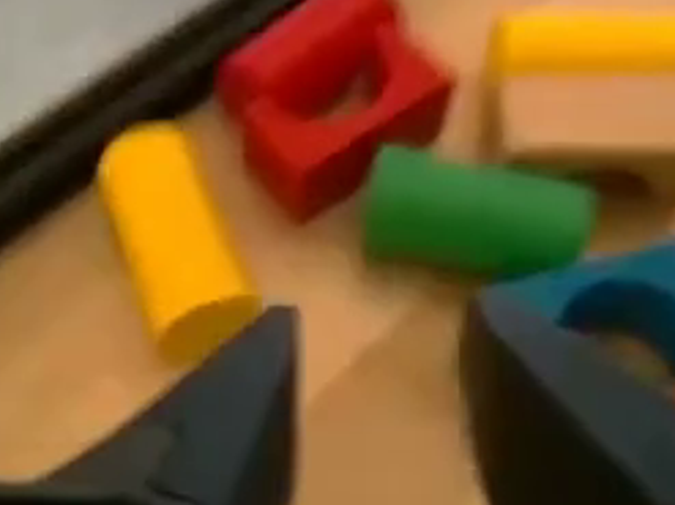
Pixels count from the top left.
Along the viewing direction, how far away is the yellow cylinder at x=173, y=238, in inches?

I'd say 9 in.

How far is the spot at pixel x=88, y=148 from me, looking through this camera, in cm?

It's roughly 27 cm from the lens.

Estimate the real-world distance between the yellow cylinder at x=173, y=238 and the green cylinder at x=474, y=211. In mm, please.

Best guess: 83 mm.

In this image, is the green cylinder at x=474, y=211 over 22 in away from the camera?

No.

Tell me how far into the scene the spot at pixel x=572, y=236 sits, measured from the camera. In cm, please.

It's roughly 24 cm from the lens.

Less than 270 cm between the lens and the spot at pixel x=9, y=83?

Yes.

